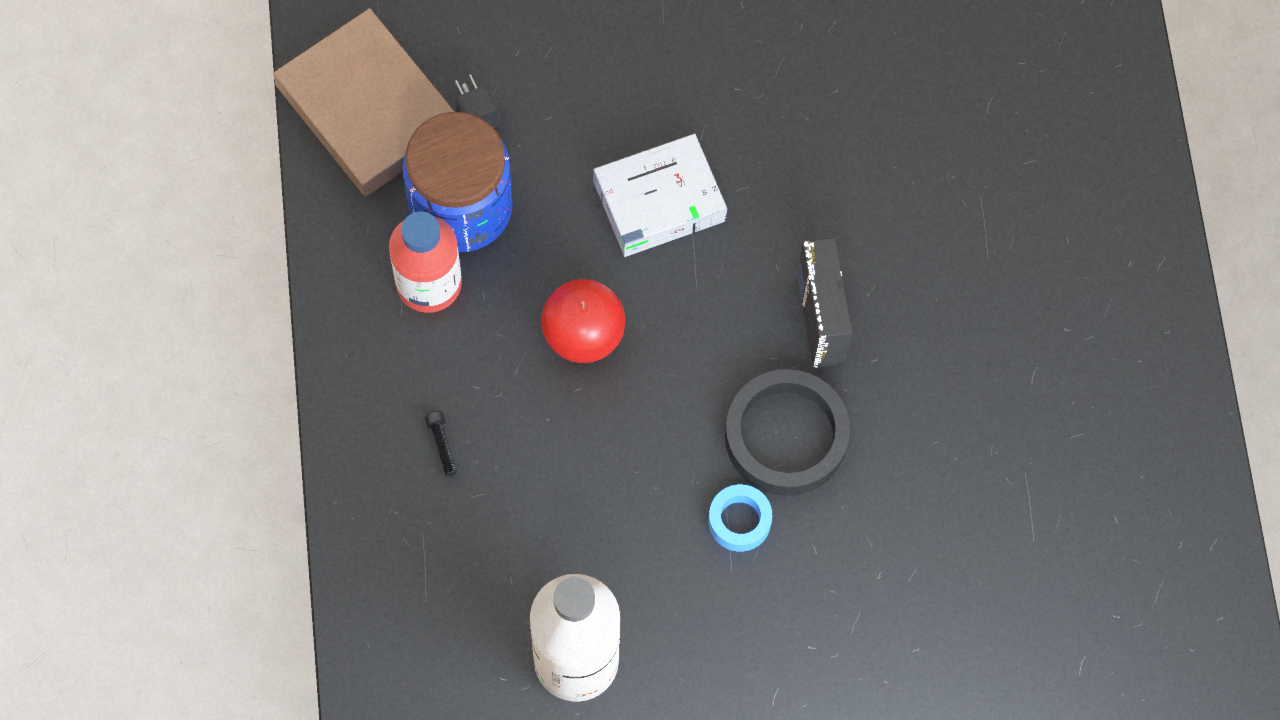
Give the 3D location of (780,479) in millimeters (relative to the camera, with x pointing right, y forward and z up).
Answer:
(112, 2201, -95)

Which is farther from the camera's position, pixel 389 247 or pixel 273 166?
pixel 273 166

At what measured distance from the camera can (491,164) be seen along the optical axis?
7.223ft

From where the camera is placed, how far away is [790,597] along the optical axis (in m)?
2.194

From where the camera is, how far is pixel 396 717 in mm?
2157

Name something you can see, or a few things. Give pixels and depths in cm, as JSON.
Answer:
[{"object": "bolt", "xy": [441, 441], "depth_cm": 222.0}, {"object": "box", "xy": [361, 98], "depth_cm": 230.5}]

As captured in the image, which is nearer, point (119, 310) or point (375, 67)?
point (375, 67)

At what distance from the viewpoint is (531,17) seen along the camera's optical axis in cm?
236.2

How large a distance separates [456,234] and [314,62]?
0.669ft

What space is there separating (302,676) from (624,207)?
89.7 centimetres

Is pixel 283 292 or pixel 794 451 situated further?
pixel 283 292

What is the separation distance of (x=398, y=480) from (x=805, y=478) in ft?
1.069

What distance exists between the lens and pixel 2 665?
2.958 meters

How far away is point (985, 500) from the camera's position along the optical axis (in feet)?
7.293

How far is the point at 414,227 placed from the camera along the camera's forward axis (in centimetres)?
217.3

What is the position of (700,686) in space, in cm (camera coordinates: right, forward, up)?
(4.7, 216.8, -25.5)

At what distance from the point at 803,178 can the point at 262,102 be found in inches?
41.32

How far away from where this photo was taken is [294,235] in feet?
7.519
